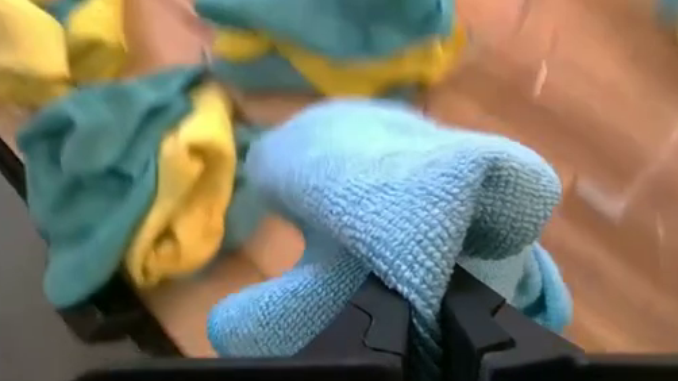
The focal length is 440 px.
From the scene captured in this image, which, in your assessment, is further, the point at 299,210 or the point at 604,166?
the point at 604,166

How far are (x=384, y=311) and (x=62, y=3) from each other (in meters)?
0.504

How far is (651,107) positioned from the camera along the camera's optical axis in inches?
12.85

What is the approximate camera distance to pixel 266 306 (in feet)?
0.350

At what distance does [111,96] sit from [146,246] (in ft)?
0.395

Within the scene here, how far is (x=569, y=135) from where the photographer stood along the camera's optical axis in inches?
13.33

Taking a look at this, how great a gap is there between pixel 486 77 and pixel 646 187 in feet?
0.500

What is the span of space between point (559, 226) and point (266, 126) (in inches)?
10.32

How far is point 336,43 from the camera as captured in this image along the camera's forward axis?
13.04 inches

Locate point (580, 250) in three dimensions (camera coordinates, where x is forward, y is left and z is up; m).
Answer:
(0.317, -0.182, -0.046)

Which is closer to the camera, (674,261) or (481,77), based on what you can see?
(674,261)

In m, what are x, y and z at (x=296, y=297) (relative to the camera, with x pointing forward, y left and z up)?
(0.102, 0.010, -0.025)

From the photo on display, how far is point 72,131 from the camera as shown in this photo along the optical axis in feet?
1.105

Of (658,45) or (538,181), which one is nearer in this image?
(538,181)

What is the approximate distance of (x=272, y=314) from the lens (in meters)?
0.105

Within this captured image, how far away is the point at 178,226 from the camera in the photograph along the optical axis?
1.135ft

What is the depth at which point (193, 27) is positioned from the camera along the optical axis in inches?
18.06

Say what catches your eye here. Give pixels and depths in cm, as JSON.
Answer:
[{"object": "blue towel", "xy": [396, 204], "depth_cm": 8.5}]
